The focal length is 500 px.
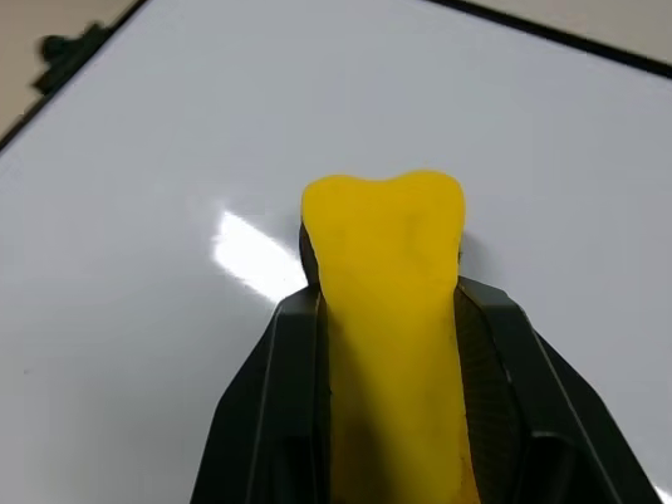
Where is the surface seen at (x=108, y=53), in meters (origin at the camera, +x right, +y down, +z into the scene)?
(-0.078, -0.068, 0.169)

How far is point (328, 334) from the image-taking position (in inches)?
3.46

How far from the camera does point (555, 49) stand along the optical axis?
0.15 metres

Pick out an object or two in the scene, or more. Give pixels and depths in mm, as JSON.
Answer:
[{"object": "eraser", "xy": [384, 229], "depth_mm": 99}]

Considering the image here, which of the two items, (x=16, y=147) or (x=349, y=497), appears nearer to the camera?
(x=349, y=497)

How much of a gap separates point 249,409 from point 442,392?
1.48 inches

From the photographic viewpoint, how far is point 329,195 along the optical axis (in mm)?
103

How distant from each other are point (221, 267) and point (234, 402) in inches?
2.72

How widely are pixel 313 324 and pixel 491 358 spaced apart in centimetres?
2.7

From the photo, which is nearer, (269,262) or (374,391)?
(374,391)

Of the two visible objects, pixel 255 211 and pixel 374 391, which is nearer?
pixel 374 391

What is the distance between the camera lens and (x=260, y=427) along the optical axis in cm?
6.3

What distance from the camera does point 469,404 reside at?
8.4 centimetres

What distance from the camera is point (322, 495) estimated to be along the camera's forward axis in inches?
2.57

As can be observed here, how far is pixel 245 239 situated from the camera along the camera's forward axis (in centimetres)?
13.5

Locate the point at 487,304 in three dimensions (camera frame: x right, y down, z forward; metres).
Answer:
(0.025, 0.009, 0.082)

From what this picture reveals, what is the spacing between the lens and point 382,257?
0.316 feet
